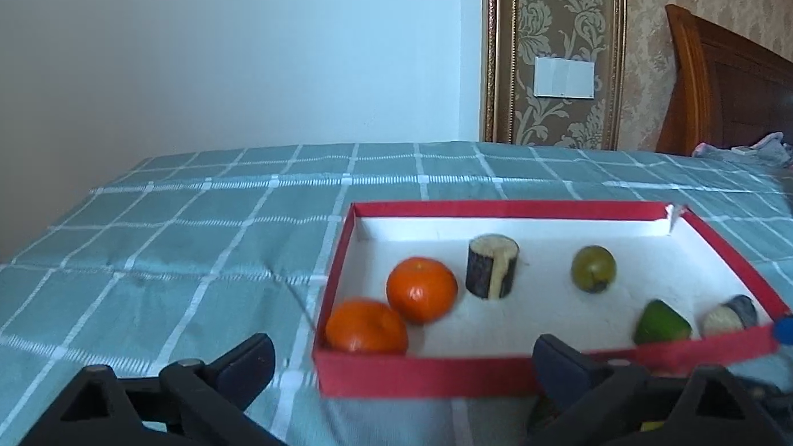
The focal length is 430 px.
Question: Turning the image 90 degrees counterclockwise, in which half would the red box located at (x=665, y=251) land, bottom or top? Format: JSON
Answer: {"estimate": "top"}

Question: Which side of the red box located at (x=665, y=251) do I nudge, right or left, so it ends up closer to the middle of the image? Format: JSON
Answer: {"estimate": "right"}

